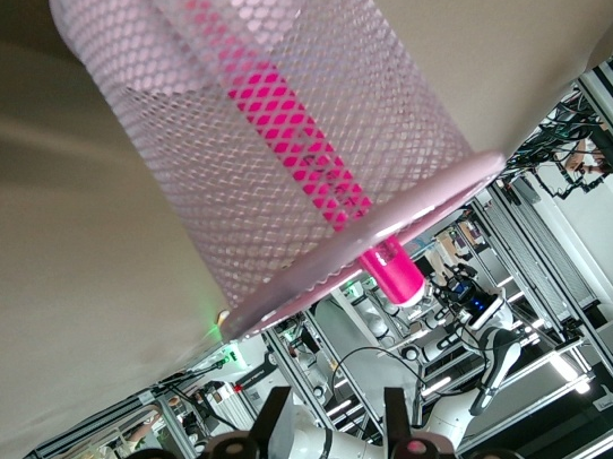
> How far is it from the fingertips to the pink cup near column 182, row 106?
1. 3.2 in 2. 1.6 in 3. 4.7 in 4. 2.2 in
3.
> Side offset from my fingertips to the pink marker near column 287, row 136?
Left by 0.3 in.
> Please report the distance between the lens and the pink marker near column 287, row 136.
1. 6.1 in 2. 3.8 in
2.
